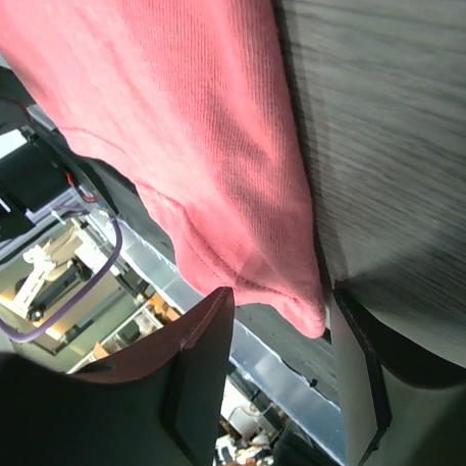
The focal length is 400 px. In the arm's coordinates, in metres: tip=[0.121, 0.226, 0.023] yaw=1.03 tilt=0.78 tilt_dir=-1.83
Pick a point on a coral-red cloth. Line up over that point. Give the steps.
Coral-red cloth: at (167, 91)
Where the gripper would land: (282, 290)
Offset right in the image ≈ -0.039 m
Offset up in the image ≈ 0.069 m
Image right, in the arm's axes = (cos(yaw), sin(yaw)) = (cos(1.03), sin(1.03)) = (0.515, 0.857)
Image up, in the arm's axes = (-sin(yaw), cos(yaw)) = (-0.857, 0.515)
Move = offset right × image right + offset up × image up = -0.039 × (0.515, 0.857) + 0.069 × (-0.857, 0.515) = (-0.079, 0.002) m
New position = tip + move = (0.121, 0.226) + (-0.079, 0.002) = (0.042, 0.228) m
Distance to move = √((-0.079)² + 0.002²) = 0.079 m
Lined up to begin with (within 0.02 m)? 0.079 ≥ 0.02, so no
